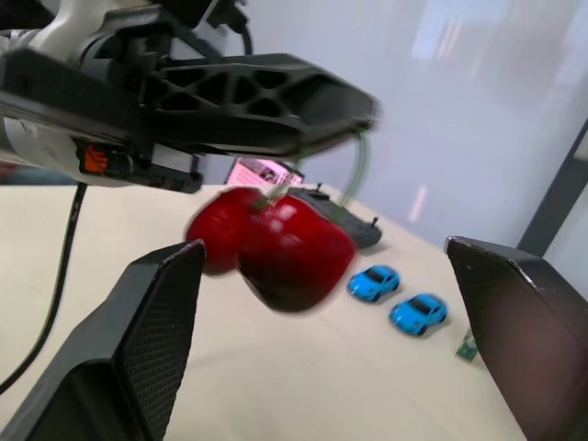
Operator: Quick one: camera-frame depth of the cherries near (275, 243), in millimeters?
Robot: 92mm
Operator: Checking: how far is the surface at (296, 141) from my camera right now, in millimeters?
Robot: 91mm
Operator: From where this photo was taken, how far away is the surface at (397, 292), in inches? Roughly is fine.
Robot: 21in
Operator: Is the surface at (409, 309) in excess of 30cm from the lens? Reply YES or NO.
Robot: YES
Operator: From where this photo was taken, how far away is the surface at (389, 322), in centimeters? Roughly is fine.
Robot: 45cm
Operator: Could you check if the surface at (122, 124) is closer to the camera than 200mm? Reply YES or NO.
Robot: YES
